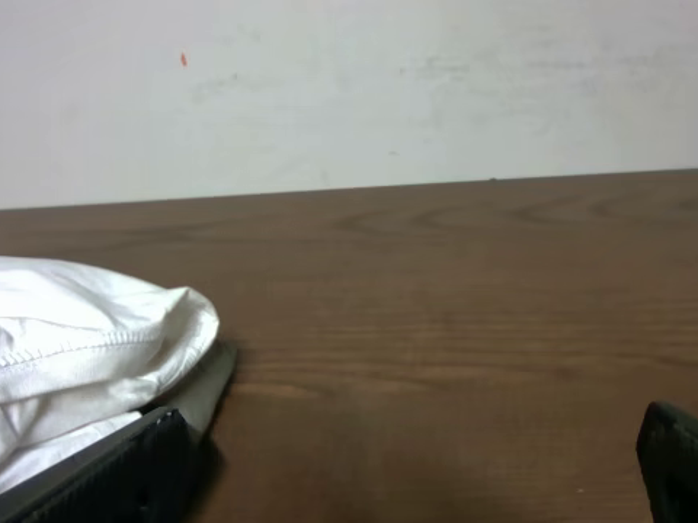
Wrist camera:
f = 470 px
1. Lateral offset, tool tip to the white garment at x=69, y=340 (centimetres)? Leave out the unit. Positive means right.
-14.9
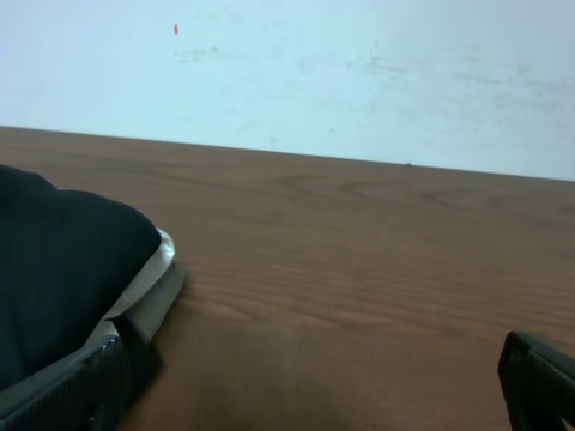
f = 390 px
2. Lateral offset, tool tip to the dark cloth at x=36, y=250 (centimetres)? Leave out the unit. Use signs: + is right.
-12.6
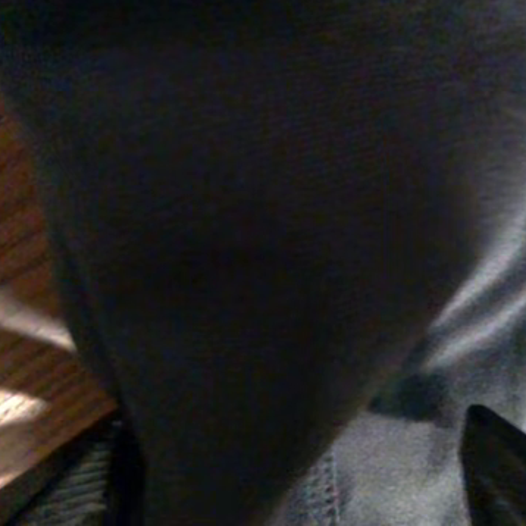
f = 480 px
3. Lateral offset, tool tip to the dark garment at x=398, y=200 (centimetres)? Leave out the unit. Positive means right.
+2.1
